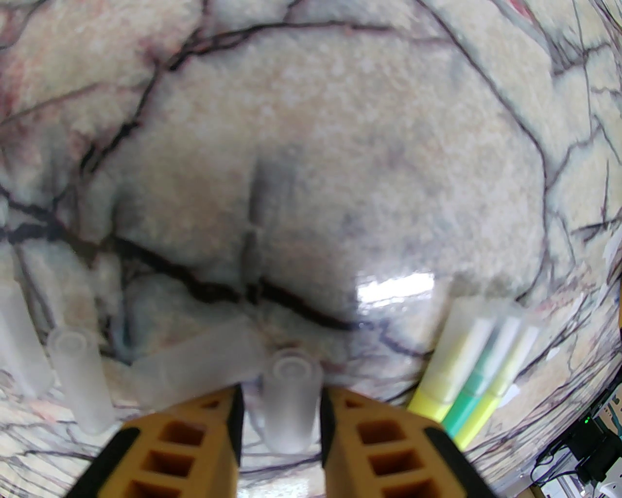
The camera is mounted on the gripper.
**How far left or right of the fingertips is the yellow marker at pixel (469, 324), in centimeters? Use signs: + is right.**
6.2

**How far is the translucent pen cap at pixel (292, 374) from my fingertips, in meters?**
0.022

